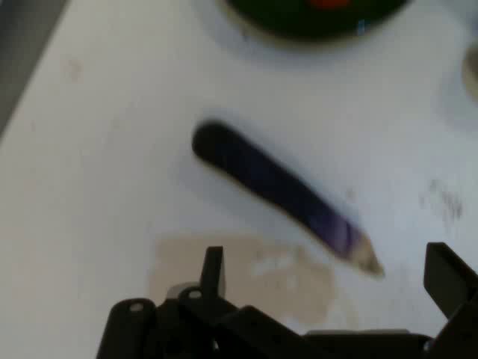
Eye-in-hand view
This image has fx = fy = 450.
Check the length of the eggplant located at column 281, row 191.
It's about 20.2 cm long.

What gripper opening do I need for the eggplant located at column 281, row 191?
Around 3.2 cm across.

